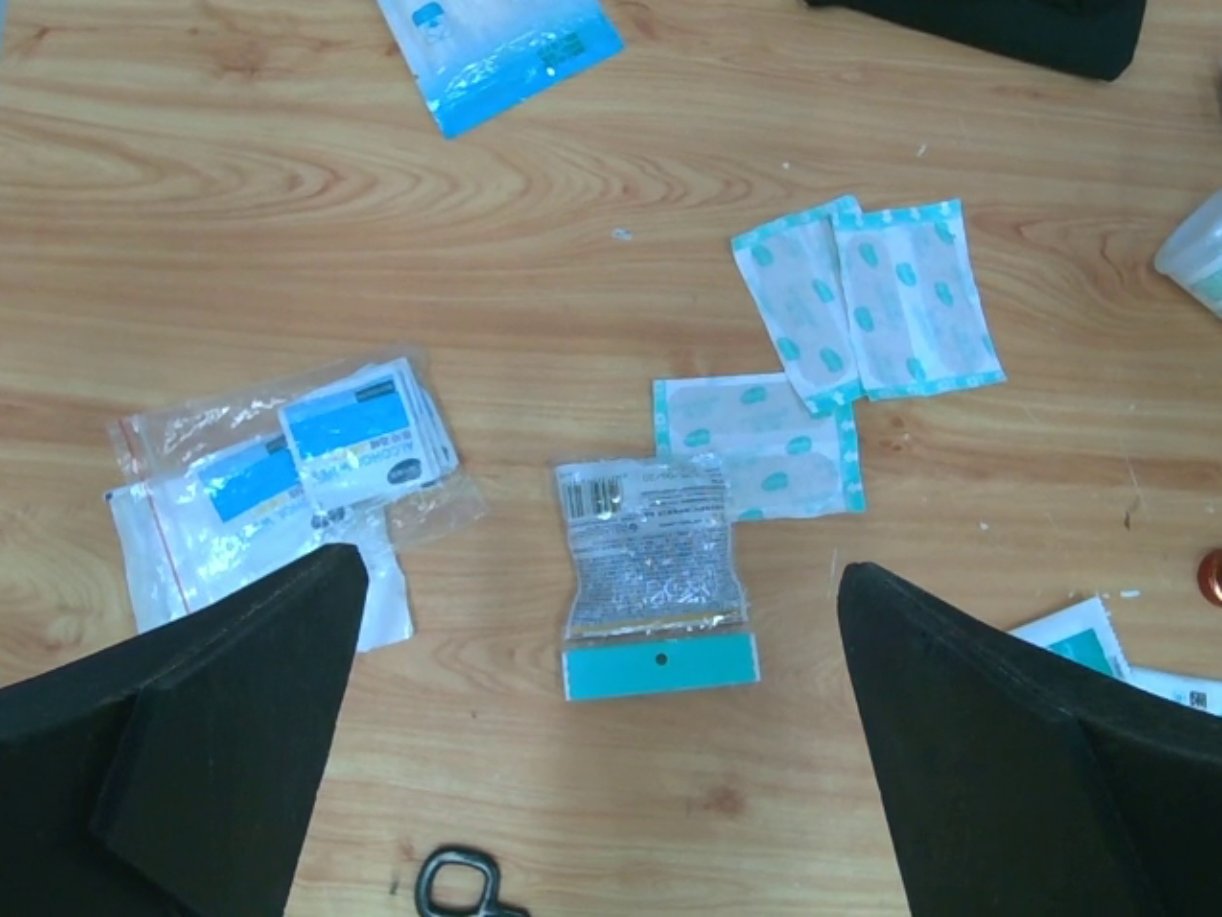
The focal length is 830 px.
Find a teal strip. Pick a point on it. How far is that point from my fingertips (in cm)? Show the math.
Where the fingertips would meet: at (597, 568), depth ≈ 14.9 cm
Teal strip: at (668, 666), depth ≈ 33.9 cm
Forward = object depth - fingertip depth = 33.9 - 14.9 = 19.0 cm
Right of the fingertips ≈ 2.8 cm
Down from the fingertips ≈ 6.4 cm
Distance = √(forward² + right² + down²) = √(19.0² + 2.8² + 6.4²) = 20.2 cm
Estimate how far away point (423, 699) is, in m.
0.34
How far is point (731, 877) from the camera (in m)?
0.34
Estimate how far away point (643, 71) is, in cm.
37.9
